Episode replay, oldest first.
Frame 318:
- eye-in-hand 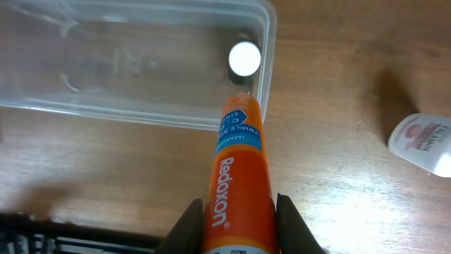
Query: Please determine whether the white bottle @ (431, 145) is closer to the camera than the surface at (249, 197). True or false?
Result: False.
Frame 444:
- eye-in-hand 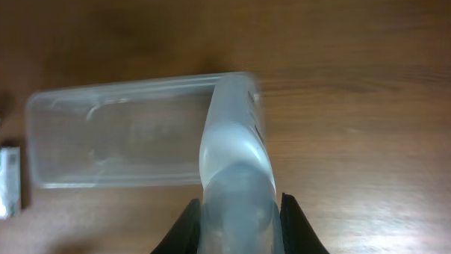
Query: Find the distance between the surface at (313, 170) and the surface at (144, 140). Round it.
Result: ~28 centimeters.
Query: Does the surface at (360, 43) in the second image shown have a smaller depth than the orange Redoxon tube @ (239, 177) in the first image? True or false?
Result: False.
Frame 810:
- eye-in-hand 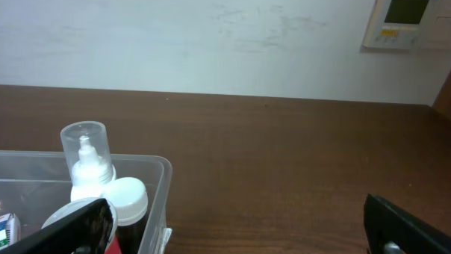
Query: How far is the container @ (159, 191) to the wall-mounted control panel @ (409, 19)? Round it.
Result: ~61 centimeters.
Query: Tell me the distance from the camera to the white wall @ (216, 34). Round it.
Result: ~54 centimeters.
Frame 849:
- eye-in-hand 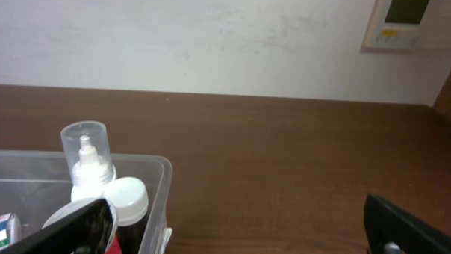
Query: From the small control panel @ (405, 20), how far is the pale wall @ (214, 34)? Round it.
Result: ~41 centimeters.
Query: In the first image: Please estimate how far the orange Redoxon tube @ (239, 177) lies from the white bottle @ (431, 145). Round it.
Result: ~28 centimeters.
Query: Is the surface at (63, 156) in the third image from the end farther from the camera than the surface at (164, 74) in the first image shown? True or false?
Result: True.
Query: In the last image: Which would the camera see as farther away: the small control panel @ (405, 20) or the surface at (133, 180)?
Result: The small control panel @ (405, 20).
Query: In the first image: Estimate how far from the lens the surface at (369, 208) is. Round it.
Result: ~35 centimeters.
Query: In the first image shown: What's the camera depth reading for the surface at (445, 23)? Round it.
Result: ~30 centimeters.
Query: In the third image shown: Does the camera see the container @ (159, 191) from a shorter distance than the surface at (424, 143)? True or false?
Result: True.
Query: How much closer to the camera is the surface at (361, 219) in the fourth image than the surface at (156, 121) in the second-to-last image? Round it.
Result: 39 centimeters.
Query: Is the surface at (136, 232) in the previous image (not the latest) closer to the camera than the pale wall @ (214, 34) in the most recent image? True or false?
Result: True.
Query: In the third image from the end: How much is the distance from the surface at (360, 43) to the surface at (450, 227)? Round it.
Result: ~30 centimeters.
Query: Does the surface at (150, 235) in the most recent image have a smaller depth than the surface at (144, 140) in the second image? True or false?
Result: True.
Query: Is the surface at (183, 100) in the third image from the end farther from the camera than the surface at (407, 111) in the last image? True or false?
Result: False.
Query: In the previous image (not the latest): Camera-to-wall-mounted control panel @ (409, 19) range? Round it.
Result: ~51 centimeters.
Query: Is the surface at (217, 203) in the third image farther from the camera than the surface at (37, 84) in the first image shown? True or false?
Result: False.
